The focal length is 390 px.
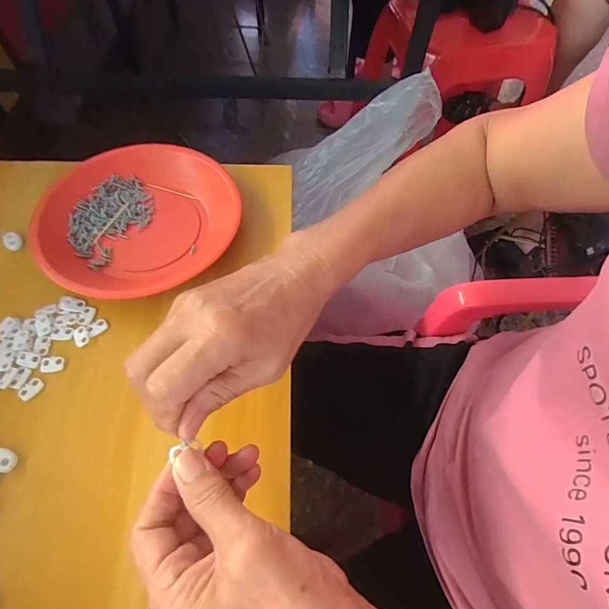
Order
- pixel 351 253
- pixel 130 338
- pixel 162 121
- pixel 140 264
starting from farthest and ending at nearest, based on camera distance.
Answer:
pixel 162 121
pixel 140 264
pixel 130 338
pixel 351 253

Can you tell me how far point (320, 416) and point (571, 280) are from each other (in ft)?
1.074

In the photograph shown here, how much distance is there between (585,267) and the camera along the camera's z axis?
61.7cm

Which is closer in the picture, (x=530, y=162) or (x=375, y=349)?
(x=530, y=162)

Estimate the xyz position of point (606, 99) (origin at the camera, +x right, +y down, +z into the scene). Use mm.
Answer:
(180, -122, 234)

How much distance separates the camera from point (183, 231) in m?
0.409

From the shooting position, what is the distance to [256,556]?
18.0cm

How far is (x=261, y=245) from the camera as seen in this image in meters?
0.419

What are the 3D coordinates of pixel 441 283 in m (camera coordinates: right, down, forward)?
(0.260, -0.040, 0.748)

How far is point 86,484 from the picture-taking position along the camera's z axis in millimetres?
290

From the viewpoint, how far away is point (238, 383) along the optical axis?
232 millimetres

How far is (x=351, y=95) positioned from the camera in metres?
0.653

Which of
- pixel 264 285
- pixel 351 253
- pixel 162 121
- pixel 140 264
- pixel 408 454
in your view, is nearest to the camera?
pixel 264 285

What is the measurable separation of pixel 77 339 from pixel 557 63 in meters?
1.052

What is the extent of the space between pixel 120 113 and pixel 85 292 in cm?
105.7

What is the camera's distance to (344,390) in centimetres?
49.2

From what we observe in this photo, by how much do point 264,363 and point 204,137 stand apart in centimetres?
129.9

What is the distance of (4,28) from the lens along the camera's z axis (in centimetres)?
58.4

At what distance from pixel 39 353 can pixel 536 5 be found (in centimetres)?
109.8

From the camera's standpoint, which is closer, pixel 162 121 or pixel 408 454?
pixel 408 454

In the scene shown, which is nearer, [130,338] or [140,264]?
[130,338]

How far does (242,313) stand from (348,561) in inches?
14.03

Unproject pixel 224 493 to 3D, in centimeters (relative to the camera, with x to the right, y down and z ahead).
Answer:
(-4.1, 9.8, 20.4)
